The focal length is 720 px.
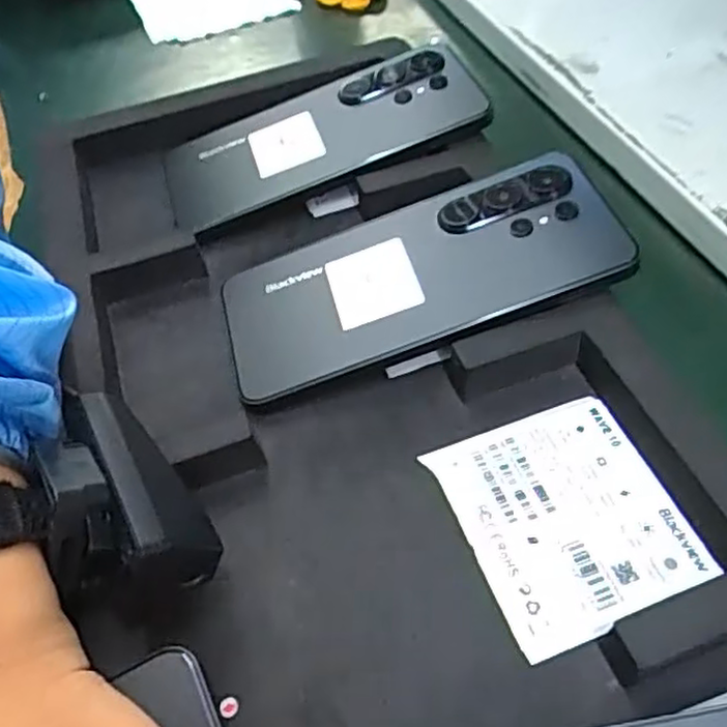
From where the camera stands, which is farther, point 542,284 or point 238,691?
point 542,284

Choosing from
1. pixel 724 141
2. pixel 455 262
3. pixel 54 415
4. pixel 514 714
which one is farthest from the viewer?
pixel 724 141

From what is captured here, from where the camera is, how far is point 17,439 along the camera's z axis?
0.757 ft

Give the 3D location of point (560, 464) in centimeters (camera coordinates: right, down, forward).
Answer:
(7.4, 3.8, 27.0)

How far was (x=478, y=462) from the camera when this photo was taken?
0.273 metres

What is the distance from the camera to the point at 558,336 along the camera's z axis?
0.283 metres

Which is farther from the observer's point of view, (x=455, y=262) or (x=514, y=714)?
(x=455, y=262)

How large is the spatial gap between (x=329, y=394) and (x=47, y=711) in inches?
6.30

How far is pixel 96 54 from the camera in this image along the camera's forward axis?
1.715 ft

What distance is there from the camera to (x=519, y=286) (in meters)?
0.292

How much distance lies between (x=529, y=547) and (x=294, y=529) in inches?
3.29

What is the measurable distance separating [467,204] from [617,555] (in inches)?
6.39

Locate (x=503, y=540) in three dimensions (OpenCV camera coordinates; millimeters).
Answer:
(49, 62, 253)

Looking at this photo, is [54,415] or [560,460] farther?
[560,460]

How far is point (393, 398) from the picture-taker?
0.300m

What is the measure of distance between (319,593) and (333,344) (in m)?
0.100

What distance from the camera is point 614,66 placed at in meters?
0.425

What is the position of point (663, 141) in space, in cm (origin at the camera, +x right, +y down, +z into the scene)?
(15.5, -11.5, 37.4)

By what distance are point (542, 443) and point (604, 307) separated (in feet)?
0.210

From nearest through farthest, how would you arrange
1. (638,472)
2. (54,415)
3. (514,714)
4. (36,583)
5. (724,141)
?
(36,583)
(514,714)
(54,415)
(638,472)
(724,141)

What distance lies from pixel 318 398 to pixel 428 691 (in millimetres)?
122

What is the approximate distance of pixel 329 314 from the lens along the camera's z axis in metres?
0.312

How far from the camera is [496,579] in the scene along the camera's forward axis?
9.63 inches
